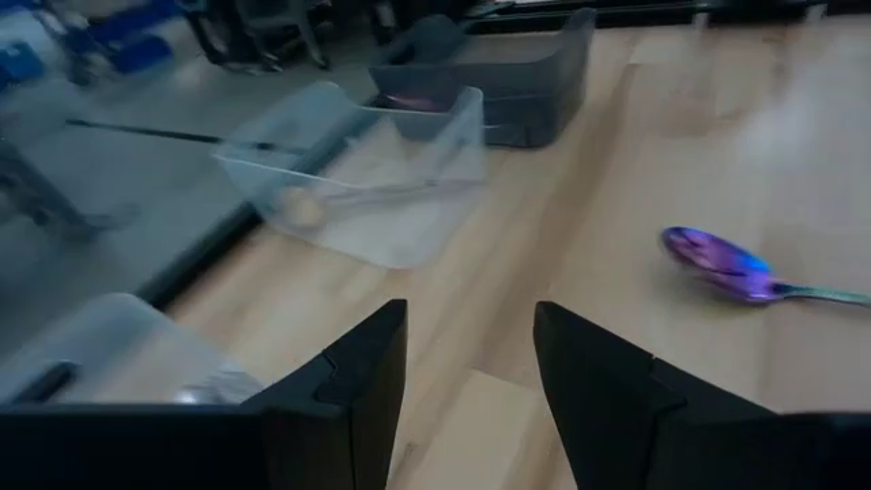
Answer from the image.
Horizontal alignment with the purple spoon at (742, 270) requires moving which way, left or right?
right
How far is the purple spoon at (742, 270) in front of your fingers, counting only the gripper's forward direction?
12.5 centimetres
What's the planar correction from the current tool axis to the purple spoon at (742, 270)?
15.6 centimetres to the right, 3.7 centimetres down
